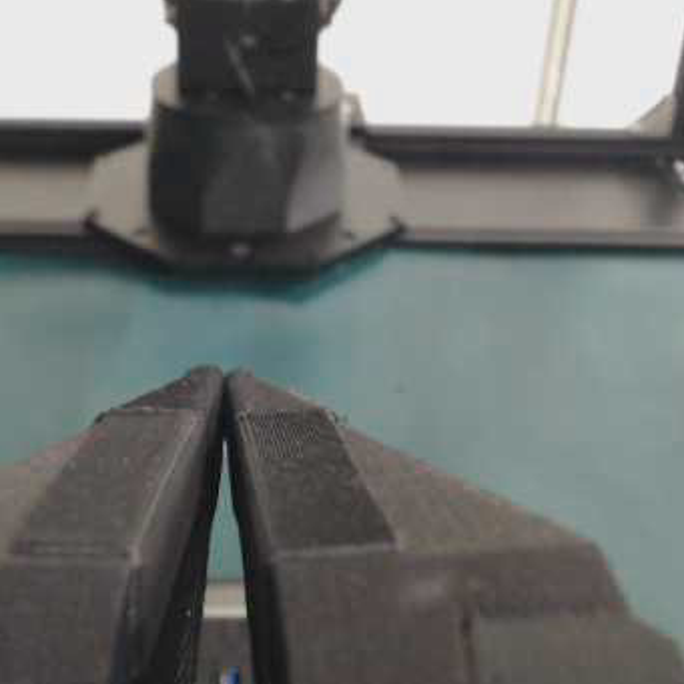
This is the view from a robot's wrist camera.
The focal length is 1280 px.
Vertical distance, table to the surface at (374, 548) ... 32 cm
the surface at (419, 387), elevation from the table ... 0 cm
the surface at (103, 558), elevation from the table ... 32 cm
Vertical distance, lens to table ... 36 cm
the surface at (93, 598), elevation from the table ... 32 cm
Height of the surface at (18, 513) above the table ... 31 cm
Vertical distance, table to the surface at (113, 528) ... 32 cm
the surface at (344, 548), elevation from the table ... 32 cm
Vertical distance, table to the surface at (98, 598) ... 32 cm
